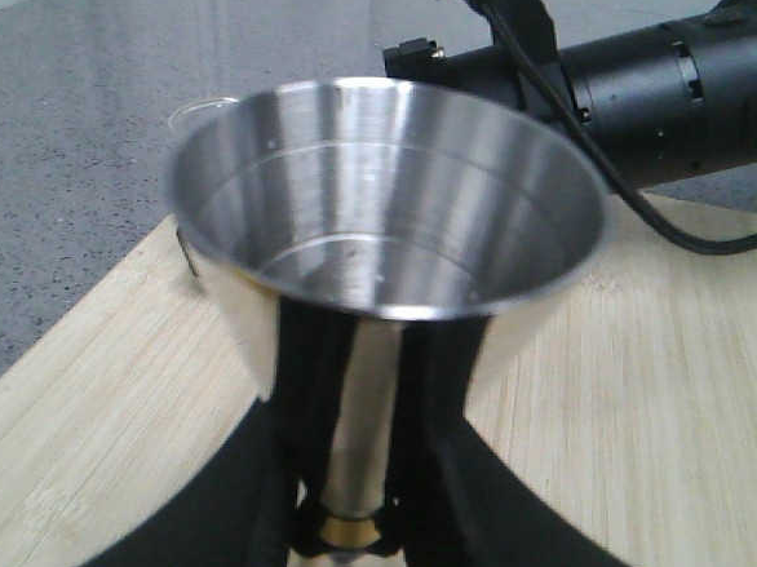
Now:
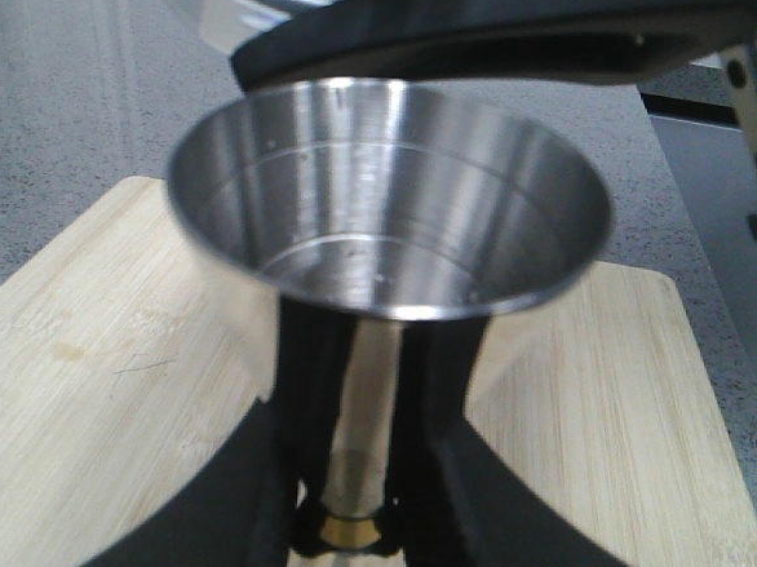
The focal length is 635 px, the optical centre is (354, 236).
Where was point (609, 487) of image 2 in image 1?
[725, 388]
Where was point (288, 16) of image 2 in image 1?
out of view
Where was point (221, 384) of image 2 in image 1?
hidden
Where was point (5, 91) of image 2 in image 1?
[136, 52]
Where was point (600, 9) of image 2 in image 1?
moved
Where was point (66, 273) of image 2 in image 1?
hidden
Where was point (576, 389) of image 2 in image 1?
[690, 311]
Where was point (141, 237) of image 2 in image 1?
hidden
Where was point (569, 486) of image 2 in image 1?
[688, 385]
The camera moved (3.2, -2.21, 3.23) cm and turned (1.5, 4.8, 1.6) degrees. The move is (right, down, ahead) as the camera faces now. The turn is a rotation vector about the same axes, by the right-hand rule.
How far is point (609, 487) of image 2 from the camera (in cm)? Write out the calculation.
Match in image 1: (725, 388)
Lens distortion: small
With the camera's turn undone = (725, 388) rotated by (-1.5, -4.8, -1.6) degrees = (663, 389)
Shift in y = 389 - 487 = -98 px
Pixels from centre = 389 - 236 = 153 px
Depth = (focal length × move down - pixels from centre × move ahead) / shift = (635 × (-2.21) - 153 × 3.23) / (-98) = (-1403.35 - 494.19) / (-98) = -1897.54 / (-98) = 19.4 cm
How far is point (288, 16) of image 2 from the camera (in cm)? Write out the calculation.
Match in image 1: out of view, so can't triangulate
Estimated depth ≈ 9.8 cm
